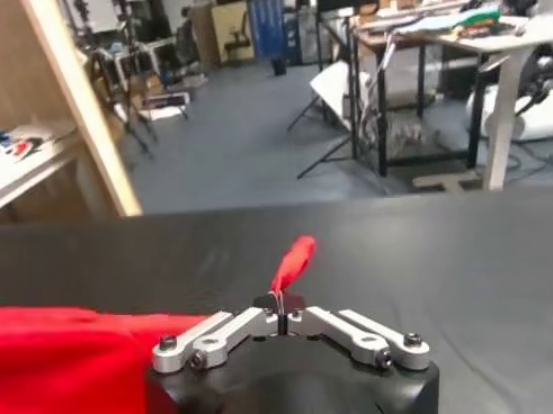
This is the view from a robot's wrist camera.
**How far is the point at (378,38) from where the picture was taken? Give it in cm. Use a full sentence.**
The point at (378,38) appears at a camera distance of 193.3 cm.

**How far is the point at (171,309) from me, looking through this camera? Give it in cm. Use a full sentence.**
In this image, the depth of the point at (171,309) is roughly 34.9 cm.

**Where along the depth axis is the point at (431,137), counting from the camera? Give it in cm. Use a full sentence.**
The distance from the camera to the point at (431,137) is 262.1 cm.

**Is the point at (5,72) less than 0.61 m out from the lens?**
no

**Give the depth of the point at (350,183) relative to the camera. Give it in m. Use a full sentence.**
The z-distance from the camera to the point at (350,183) is 2.207 m.

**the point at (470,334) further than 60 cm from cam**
no

